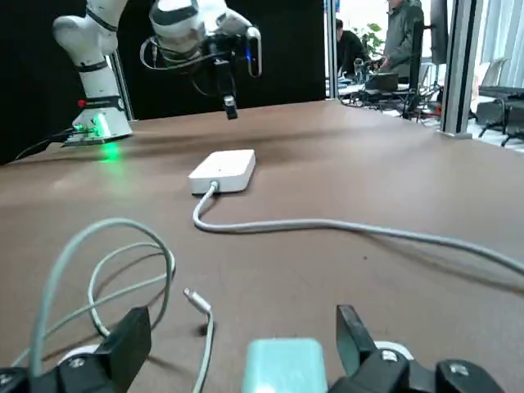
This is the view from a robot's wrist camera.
end effector to the power strip axial (centimetres):
36
the power strip horizontal side vs hand:
left
EE vertical move in image to aim at the power strip:
up
